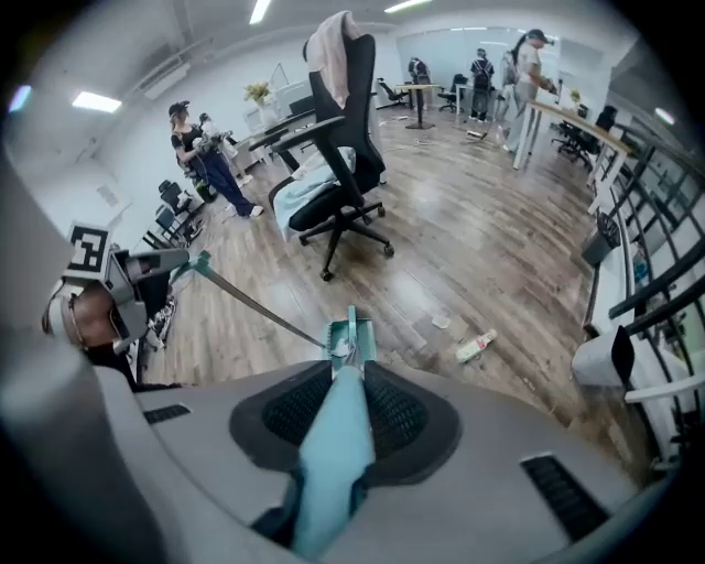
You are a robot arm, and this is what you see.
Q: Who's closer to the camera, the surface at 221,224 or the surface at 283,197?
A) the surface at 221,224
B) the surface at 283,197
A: B
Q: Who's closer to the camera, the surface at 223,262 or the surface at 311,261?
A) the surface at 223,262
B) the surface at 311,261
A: B
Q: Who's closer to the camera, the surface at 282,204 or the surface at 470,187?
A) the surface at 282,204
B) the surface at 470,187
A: A
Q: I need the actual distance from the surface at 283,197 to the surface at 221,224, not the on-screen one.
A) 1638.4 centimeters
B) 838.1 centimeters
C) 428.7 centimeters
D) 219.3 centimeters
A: D
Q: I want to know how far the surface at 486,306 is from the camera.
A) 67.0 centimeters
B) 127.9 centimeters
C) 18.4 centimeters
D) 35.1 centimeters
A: A
